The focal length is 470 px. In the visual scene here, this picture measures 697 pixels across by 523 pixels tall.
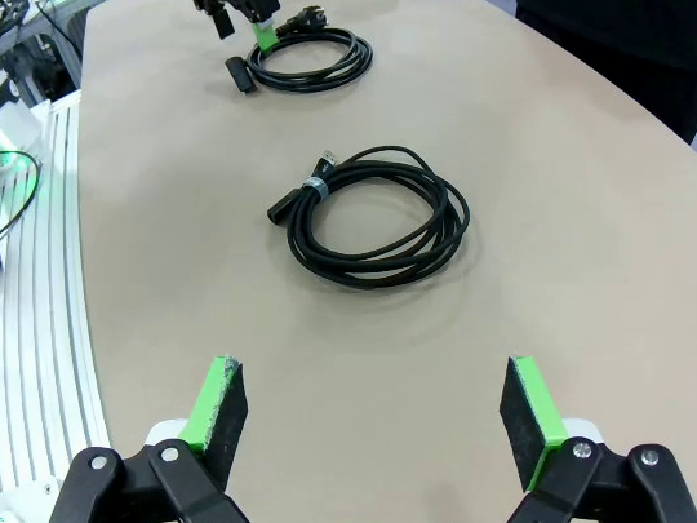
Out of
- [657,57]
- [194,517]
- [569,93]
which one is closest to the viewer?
[194,517]

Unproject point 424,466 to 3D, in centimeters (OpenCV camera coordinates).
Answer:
(4.5, 12.4, 26.1)

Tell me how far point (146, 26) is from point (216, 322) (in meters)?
0.61

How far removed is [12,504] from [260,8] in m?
0.61

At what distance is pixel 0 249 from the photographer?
24.19 inches

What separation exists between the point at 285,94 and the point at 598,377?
414 mm

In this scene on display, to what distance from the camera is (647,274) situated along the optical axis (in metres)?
0.32

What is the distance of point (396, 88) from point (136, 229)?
30.4cm

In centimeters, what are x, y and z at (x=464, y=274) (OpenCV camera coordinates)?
(8.5, 1.0, 33.7)

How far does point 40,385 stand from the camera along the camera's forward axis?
0.47m

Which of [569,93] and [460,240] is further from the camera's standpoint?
[569,93]

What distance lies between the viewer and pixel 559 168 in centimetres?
39.0

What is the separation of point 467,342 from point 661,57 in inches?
20.04

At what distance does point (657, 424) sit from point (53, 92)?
2.55 m

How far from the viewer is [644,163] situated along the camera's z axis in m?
0.39

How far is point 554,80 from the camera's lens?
1.548ft

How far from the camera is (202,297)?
0.35 meters

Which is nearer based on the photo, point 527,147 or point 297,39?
point 527,147

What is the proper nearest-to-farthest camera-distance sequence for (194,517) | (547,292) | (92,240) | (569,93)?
(194,517) < (547,292) < (92,240) < (569,93)

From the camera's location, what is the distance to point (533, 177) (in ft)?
1.27

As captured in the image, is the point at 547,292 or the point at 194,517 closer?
the point at 194,517

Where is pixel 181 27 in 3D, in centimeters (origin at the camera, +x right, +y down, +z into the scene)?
(-26.8, -37.0, 64.6)

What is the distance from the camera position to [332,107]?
46.8 cm
